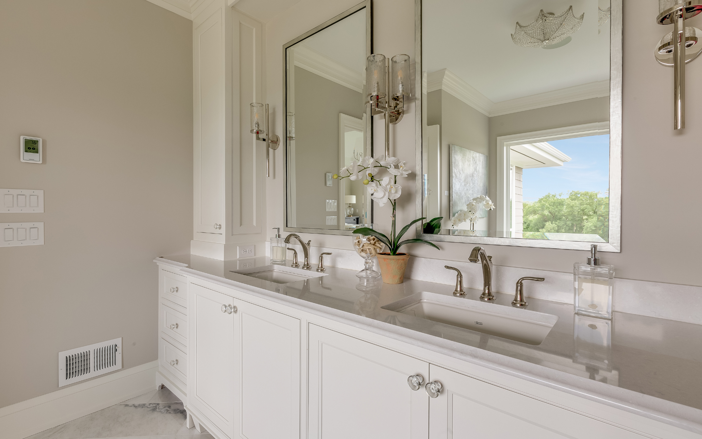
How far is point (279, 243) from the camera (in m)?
2.010
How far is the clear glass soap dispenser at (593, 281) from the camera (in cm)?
99.3
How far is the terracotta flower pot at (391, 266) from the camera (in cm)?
142.5
